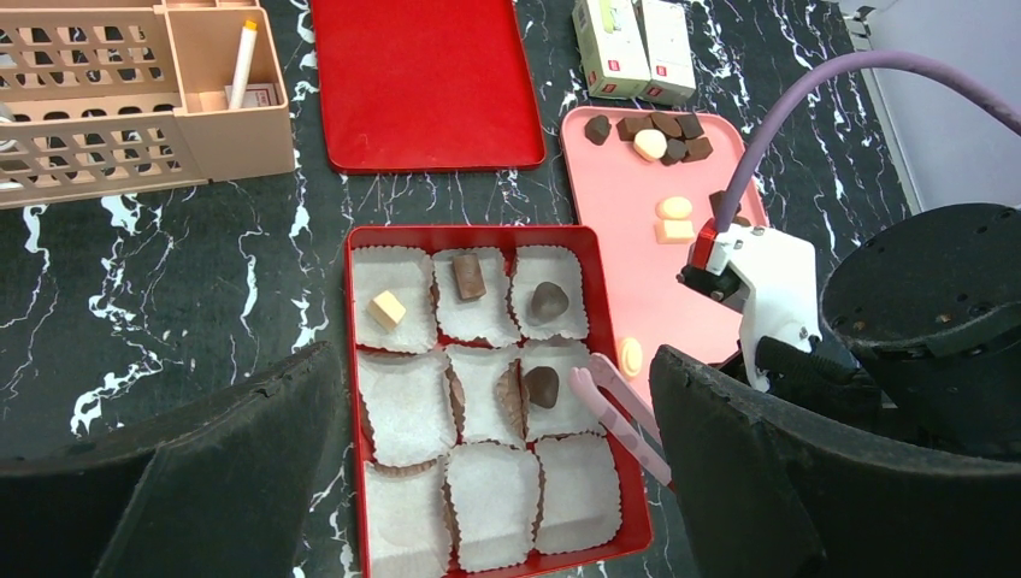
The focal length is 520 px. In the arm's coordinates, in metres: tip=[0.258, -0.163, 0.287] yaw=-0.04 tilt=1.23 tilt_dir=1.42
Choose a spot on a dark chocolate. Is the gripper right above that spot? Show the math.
Dark chocolate: at (541, 379)
Spot straight below the gripper: (391, 429)
Offset right in the image ≈ 0.112 m
Offset up in the image ≈ 0.041 m
Image right, in the arm's axes = (cos(yaw), sin(yaw)) = (cos(-0.04), sin(-0.04)) = (0.999, -0.040)
Image up, in the arm's axes = (-sin(yaw), cos(yaw)) = (0.040, 0.999)
Move = offset right · image right + offset up · image up = 0.112 · (0.999, -0.040) + 0.041 · (0.040, 0.999) = (0.114, 0.036) m
New position = tip + move = (0.258, -0.163) + (0.114, 0.036) = (0.372, -0.127) m
Distance to move = √(0.114² + 0.036²) = 0.120 m
Lined up (within 0.02 m)? 0.120 ≥ 0.02, so no
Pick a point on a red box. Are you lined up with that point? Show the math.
Red box: at (576, 237)
Spot straight below the gripper: (391, 429)
Offset right in the image ≈ 0.139 m
Offset up in the image ≈ 0.160 m
Image right, in the arm's axes = (cos(yaw), sin(yaw)) = (cos(-0.04), sin(-0.04)) = (0.999, -0.040)
Image up, in the arm's axes = (-sin(yaw), cos(yaw)) = (0.040, 0.999)
Move = offset right · image right + offset up · image up = 0.139 · (0.999, -0.040) + 0.160 · (0.040, 0.999) = (0.145, 0.154) m
New position = tip + move = (0.258, -0.163) + (0.145, 0.154) = (0.403, -0.009) m
Distance to move = √(0.145² + 0.154²) = 0.212 m
Lined up (within 0.02 m)? 0.212 ≥ 0.02, so no
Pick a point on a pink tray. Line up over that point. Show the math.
Pink tray: at (661, 313)
Spot straight below the gripper: (391, 429)
Offset right in the image ≈ 0.244 m
Offset up in the image ≈ 0.114 m
Image right, in the arm's axes = (cos(yaw), sin(yaw)) = (cos(-0.04), sin(-0.04)) = (0.999, -0.040)
Image up, in the arm's axes = (-sin(yaw), cos(yaw)) = (0.040, 0.999)
Move = offset right · image right + offset up · image up = 0.244 · (0.999, -0.040) + 0.114 · (0.040, 0.999) = (0.248, 0.104) m
New position = tip + move = (0.258, -0.163) + (0.248, 0.104) = (0.506, -0.059) m
Distance to move = √(0.248² + 0.104²) = 0.269 m
Lined up before the move (within 0.02 m)? 0.269 ≥ 0.02, so no
